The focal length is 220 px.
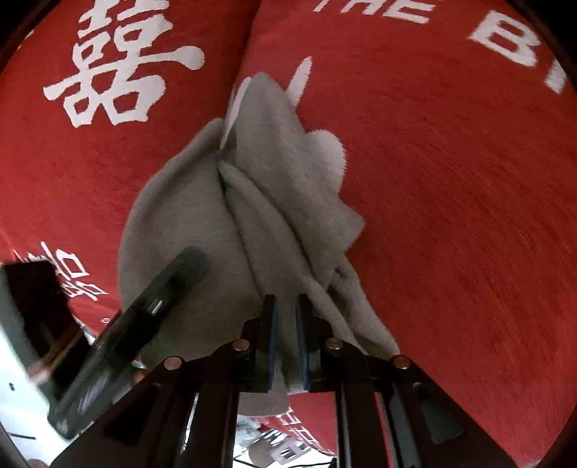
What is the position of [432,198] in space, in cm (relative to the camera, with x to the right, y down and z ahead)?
(7.4, -2.3, 9.2)

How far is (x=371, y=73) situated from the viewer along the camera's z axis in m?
0.102

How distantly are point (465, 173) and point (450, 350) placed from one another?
9.3cm

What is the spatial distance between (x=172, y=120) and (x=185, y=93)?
37mm

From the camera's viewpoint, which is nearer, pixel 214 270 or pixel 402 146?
pixel 402 146

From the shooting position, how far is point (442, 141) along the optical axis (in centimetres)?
8.0

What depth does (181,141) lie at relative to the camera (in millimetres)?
232

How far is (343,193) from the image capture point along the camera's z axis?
0.141 meters

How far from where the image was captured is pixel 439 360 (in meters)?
0.092

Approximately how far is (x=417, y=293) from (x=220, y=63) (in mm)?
273

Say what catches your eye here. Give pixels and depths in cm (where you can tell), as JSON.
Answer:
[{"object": "grey garment", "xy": [273, 180]}, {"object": "red cover", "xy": [450, 180], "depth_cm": 8.1}]

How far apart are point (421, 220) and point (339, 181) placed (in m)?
0.062

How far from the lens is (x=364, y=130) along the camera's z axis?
118mm

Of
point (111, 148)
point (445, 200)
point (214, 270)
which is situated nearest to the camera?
point (445, 200)

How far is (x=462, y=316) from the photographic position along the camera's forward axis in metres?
0.081

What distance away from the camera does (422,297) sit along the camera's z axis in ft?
0.336

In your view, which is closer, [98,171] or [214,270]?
[214,270]

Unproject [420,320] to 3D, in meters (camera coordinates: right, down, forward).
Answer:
(0.078, 0.043, 0.104)
